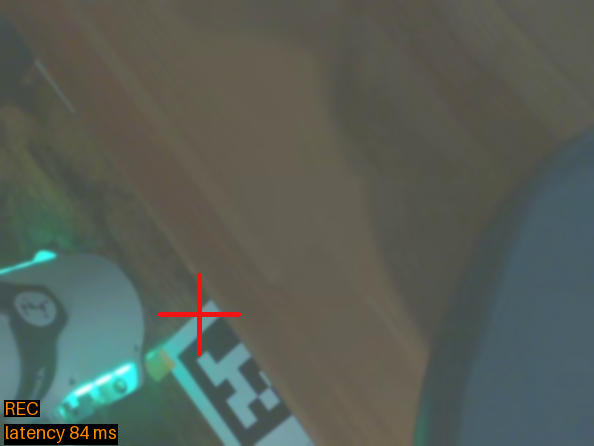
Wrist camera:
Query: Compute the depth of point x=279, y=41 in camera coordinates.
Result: Its depth is about 0.321 metres.
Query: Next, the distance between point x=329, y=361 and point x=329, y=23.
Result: About 0.188 metres.
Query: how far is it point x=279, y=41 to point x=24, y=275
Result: Approximately 0.335 metres.
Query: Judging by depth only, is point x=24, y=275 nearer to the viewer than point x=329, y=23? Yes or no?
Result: No
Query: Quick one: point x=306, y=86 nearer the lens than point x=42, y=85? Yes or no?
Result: Yes
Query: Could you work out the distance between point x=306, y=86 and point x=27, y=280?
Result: Close to 0.330 metres.
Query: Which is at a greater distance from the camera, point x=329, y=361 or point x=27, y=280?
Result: Point x=27, y=280, it's more distant.
